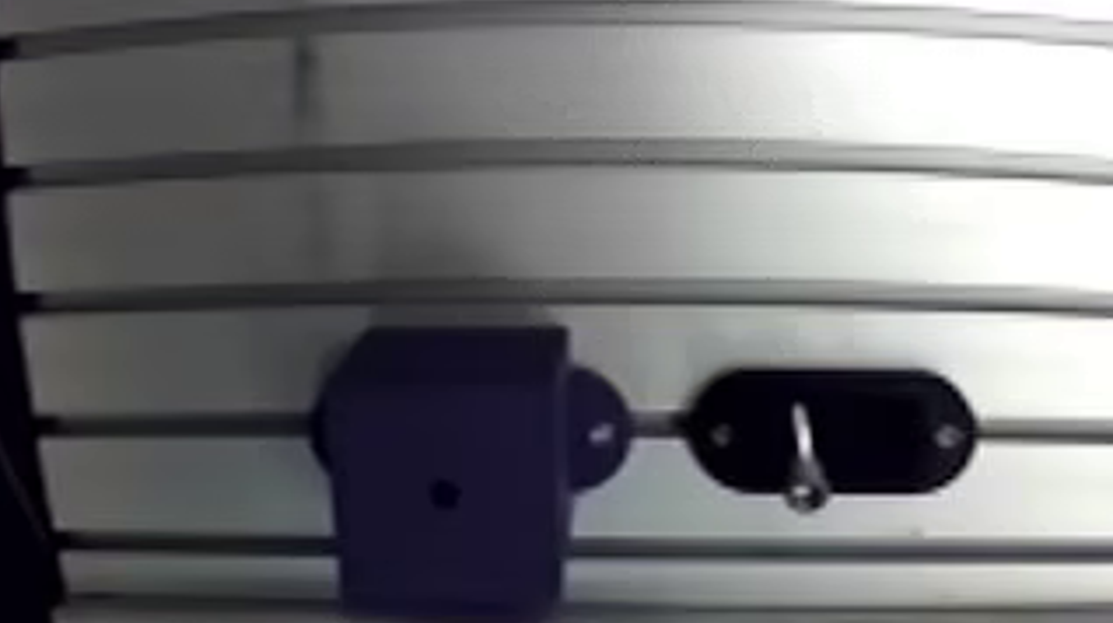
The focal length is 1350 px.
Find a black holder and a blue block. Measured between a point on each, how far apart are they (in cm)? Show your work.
Black holder: pixel (915, 428), depth ~ 47.8 cm
Blue block: pixel (449, 516), depth ~ 43.1 cm
Difference in the image plane ~ 16.1 cm
Depth difference = 47.8 - 43.1 = 4.7 cm
Straight-line distance = sqrt(difference in the image plane**2 + depth difference**2) = sqrt(16.1**2 + 4.7**2) = 16.8 cm
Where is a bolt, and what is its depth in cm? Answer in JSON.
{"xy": [810, 463], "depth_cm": 45.4}
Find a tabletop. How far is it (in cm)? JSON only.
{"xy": [967, 180], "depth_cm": 46.0}
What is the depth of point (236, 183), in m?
0.455
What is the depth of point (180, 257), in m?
0.465
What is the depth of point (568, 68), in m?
0.443
